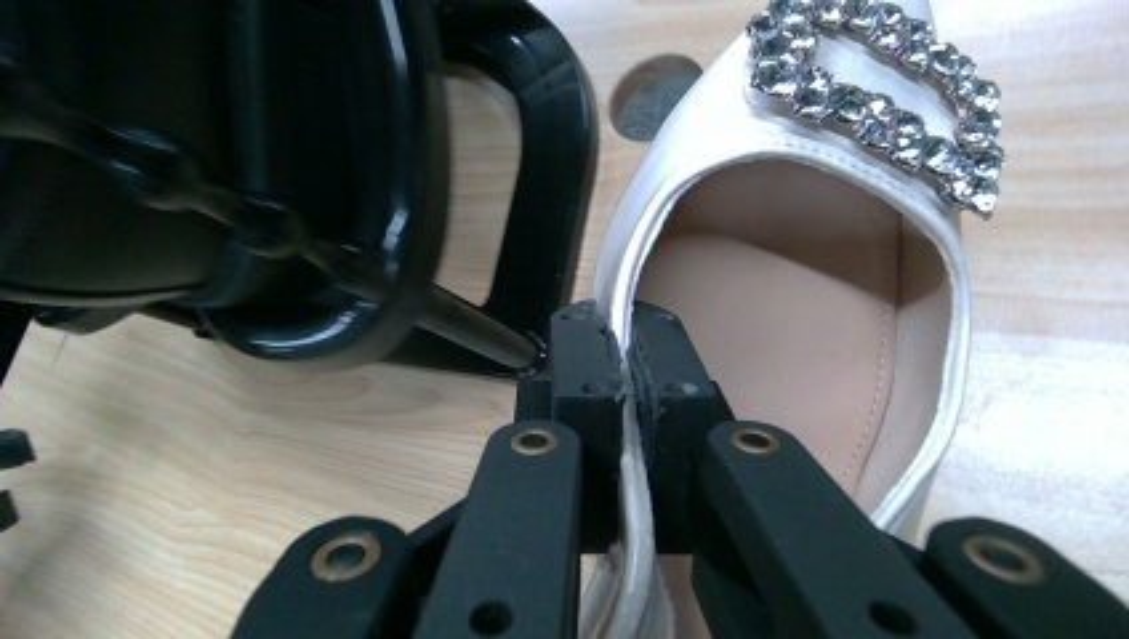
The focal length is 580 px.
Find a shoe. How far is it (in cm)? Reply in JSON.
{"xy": [781, 235], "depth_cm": 14.8}
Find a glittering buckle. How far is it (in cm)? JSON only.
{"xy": [962, 161], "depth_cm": 9.9}
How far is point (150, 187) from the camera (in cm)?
12.2
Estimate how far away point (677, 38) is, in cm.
28.9
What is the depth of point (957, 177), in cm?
9.9
